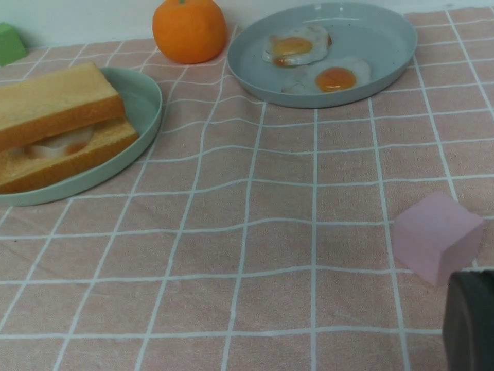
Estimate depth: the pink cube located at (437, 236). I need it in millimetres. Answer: In camera coordinates, the pink cube located at (437, 236) has a depth of 250 mm.
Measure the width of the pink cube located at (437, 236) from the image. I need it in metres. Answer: The real width of the pink cube located at (437, 236) is roughly 0.05 m.
